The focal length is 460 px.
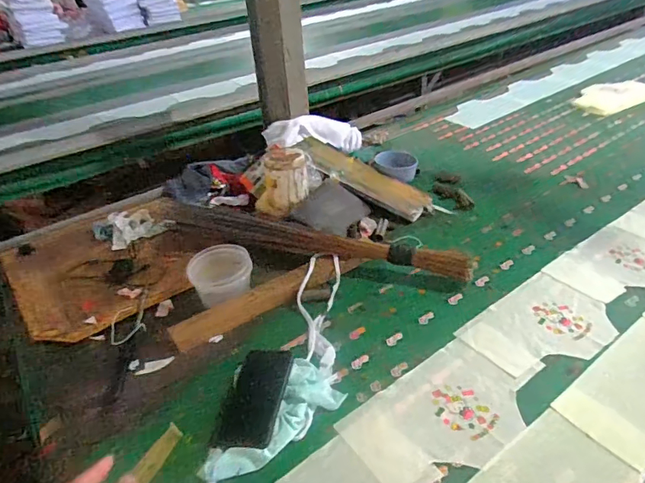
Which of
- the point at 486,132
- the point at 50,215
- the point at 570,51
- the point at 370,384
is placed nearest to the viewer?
the point at 370,384

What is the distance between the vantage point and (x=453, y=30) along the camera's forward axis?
247.7cm

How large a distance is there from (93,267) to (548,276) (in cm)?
92.0

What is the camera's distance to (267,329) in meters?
0.805

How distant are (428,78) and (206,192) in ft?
5.690

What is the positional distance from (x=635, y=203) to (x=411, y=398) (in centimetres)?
77.8

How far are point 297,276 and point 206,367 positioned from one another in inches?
9.59

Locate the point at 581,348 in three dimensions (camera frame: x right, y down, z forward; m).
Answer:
(0.414, 0.171, 0.731)

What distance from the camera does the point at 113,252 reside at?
1.000 m

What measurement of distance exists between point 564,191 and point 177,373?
100.4 centimetres

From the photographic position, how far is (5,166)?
1.641 metres

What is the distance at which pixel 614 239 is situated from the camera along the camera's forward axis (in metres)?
0.960

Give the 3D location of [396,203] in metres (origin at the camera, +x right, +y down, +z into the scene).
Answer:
(0.178, -0.092, 1.096)

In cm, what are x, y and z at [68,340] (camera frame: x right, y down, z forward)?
(-44.8, 17.5, 80.9)

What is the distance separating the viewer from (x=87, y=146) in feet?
5.882

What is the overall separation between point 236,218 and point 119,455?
0.542 meters

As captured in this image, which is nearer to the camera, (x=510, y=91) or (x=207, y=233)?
(x=207, y=233)

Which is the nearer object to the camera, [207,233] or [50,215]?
[207,233]

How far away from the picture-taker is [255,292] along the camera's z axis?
86.0 cm

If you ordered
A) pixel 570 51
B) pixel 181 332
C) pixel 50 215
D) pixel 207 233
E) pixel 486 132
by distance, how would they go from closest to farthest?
pixel 181 332 → pixel 207 233 → pixel 486 132 → pixel 50 215 → pixel 570 51

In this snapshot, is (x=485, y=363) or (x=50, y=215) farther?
(x=50, y=215)

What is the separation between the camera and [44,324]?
0.832 metres

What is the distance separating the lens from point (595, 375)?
2.265 ft
